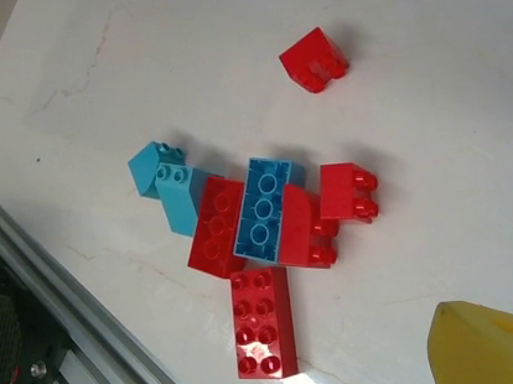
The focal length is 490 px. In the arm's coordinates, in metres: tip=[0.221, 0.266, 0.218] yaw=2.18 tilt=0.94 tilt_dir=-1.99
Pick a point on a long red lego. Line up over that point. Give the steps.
Long red lego: pixel (259, 290)
Spot straight below the gripper: (444, 305)
Offset right in the picture ≈ -0.102 m
Offset up in the picture ≈ 0.008 m
Picture right, in the arm's axes = (cos(yaw), sin(yaw)) = (cos(2.18), sin(2.18)) = (-0.572, 0.820)
Picture up, in the arm's axes = (-sin(yaw), cos(yaw)) = (-0.820, -0.572)
Move = offset right * picture right + offset up * picture up = -0.102 * (-0.572, 0.820) + 0.008 * (-0.820, -0.572) = (0.052, -0.088) m
New position = tip + move = (0.221, 0.266) + (0.052, -0.088) = (0.273, 0.178) m
Distance to move = sqrt(0.052^2 + (-0.088)^2) = 0.102 m
Lined up before the move (within 0.02 m)? 0.102 >= 0.02, so no
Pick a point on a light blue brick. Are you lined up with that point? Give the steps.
Light blue brick: pixel (144, 166)
Spot straight below the gripper: (444, 305)
Offset right in the picture ≈ -0.191 m
Offset up in the picture ≈ 0.097 m
Picture right, in the arm's axes = (cos(yaw), sin(yaw)) = (cos(2.18), sin(2.18)) = (-0.572, 0.820)
Picture up, in the arm's axes = (-sin(yaw), cos(yaw)) = (-0.820, -0.572)
Move = offset right * picture right + offset up * picture up = -0.191 * (-0.572, 0.820) + 0.097 * (-0.820, -0.572) = (0.030, -0.212) m
New position = tip + move = (0.221, 0.266) + (0.030, -0.212) = (0.251, 0.054) m
Distance to move = sqrt(0.030^2 + (-0.212)^2) = 0.214 m
Lined up (within 0.02 m)? 0.214 >= 0.02, so no
